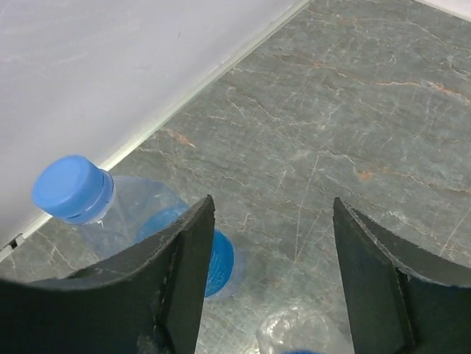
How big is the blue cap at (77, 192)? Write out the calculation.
True size ≈ 3.6 cm
Edges: (44, 171), (103, 209)
Apparent size = √((103 − 44)² + (209 − 171)²) = 70 px
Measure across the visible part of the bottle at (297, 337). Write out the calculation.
True size ≈ 7.9 cm
Edges: (257, 337), (343, 337)
Apparent size = 343 − 257 = 86 px
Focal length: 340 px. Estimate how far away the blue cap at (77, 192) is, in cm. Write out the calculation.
Depth = focal length × true size / apparent size = 340 × 3.6 / 70 = 17.5 cm
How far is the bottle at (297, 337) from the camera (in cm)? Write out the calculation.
Depth = focal length × true size / apparent size = 340 × 7.9 / 86 = 31.2 cm
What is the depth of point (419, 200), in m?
0.349
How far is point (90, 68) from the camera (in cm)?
44.1
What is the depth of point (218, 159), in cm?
42.9
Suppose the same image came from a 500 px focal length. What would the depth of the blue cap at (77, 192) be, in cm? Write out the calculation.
Depth = focal length × true size / apparent size = 500 × 3.6 / 70 = 25.7 cm
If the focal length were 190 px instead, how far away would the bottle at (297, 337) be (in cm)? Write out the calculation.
Depth = focal length × true size / apparent size = 190 × 7.9 / 86 = 17.5 cm
